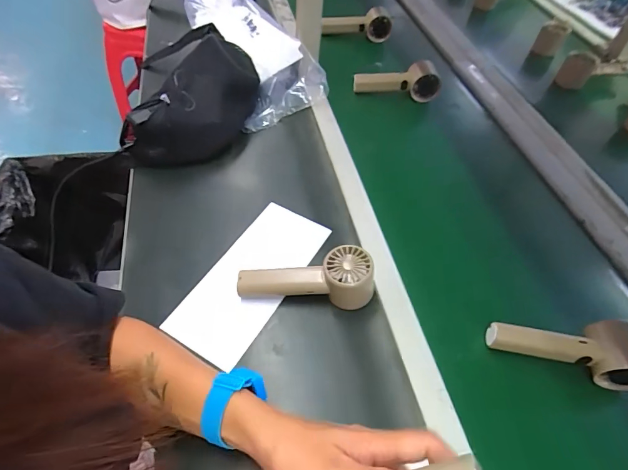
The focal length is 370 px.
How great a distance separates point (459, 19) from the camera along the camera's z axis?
107.4 cm

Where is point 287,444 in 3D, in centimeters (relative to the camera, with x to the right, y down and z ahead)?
(-1.8, 14.3, 25.3)

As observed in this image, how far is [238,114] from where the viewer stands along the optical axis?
60.7 centimetres

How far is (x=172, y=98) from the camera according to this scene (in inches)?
21.32

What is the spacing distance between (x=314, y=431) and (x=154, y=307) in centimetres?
27.0

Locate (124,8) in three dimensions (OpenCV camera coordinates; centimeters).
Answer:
(-62.9, -75.3, 123.2)

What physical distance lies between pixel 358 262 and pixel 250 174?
0.823 ft

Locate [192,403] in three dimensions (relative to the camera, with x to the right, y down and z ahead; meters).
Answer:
(-0.098, 0.136, 0.300)

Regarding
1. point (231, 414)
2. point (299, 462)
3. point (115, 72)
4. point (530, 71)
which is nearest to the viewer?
point (299, 462)

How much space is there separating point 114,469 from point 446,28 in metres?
1.065

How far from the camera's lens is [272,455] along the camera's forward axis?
0.829 feet

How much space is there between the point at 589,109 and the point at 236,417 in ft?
3.142

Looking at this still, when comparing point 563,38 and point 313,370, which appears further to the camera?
point 563,38

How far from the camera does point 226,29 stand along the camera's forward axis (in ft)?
2.305

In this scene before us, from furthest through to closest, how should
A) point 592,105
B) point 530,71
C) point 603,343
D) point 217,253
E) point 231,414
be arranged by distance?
point 530,71 > point 592,105 > point 217,253 > point 603,343 > point 231,414

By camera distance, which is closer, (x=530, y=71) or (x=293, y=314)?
(x=293, y=314)

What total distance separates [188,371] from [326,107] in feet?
1.579

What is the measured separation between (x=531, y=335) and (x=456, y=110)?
462mm

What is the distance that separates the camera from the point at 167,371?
0.311 metres

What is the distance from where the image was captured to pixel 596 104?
811 millimetres

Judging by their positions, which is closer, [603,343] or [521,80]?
[603,343]

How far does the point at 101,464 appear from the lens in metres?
0.201

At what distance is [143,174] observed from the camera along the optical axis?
0.562m
